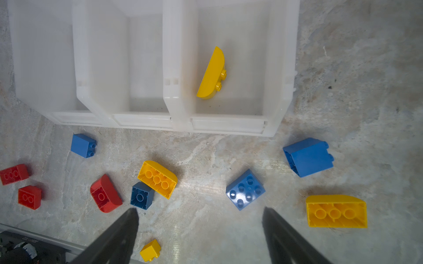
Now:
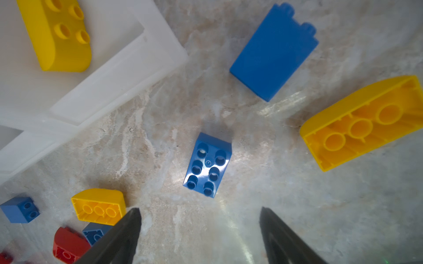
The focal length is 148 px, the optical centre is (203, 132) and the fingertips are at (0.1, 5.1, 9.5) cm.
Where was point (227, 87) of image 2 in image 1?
[277, 155]
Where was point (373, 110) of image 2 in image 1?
[343, 208]
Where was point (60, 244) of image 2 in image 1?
[103, 186]
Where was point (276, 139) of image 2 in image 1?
[289, 196]
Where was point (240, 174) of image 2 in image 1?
[258, 205]
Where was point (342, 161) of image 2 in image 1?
[320, 225]
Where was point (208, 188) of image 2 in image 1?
[240, 204]
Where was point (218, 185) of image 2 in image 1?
[246, 205]
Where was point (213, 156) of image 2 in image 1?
[253, 187]
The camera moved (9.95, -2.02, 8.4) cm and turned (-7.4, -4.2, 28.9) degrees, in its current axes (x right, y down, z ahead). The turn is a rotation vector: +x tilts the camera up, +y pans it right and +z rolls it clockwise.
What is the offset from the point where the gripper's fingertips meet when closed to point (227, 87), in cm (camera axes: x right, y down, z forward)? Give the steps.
Match in image 1: (277, 155)
Lens distortion: small
Without the rotation = (277, 155) rotated by (7.4, 4.2, -28.9) degrees = (288, 94)
Disparity in x = 288 - 227 = 61 px
Pixels from centre = 288 - 203 = 85 px
Depth = (focal length * move right - pixels from centre * move ahead) / disparity = (148 * 9.95 - 85 * 8.4) / 61 = (1472.6 - 714) / 61 = 758.6 / 61 = 12.4 cm
Right of the camera ≈ 1.9 cm
Down from the camera ≈ -3.5 cm
From the fingertips = (right, down, depth) - fingertips = (1.9, -3.5, 12.4) - (0.1, 5.1, 9.5) = (1.8, -8.6, 2.9) cm
Would the fingertips close on that exact spot? no
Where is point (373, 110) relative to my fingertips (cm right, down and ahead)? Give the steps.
Match in image 1: (343, 208)
Lens distortion: small
Without the rotation = (343, 208) rotated by (7.4, 4.2, -28.9) degrees = (377, 109)
Disparity in x = 377 - 373 = 4 px, too small to triangulate
Depth ≈ 9.7 cm
Right of the camera = (x - centre x) * depth / focal length = (373 - 203) * 9.7 / 148 = 11.1 cm
Down from the camera = (y - centre y) * depth / focal length = (110 - 132) * 9.7 / 148 = -1.4 cm
From the fingertips = (right, down, depth) - fingertips = (11.1, -1.4, 9.7) - (0.1, 5.1, 9.5) = (11.0, -6.5, 0.2) cm
Would the fingertips close on that exact spot? no
